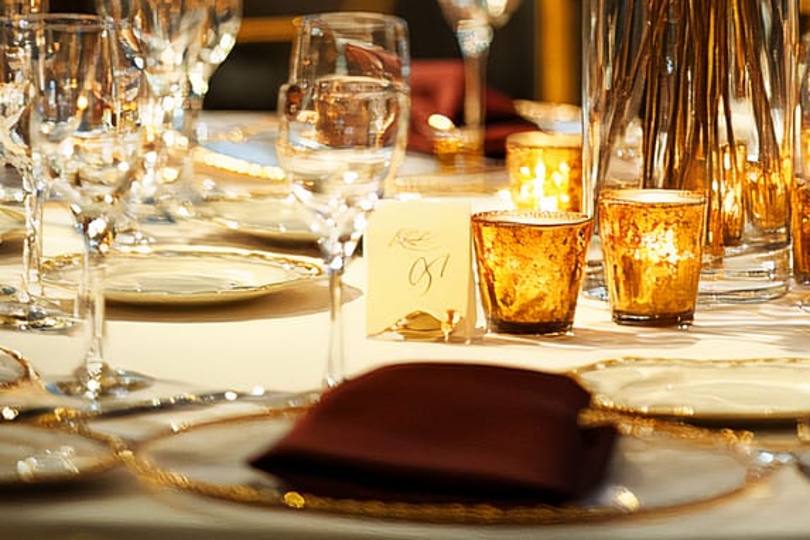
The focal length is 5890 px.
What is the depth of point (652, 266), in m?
3.582
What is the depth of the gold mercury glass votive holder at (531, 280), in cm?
359.9
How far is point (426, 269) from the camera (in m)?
3.603
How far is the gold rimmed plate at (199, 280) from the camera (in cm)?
368.5
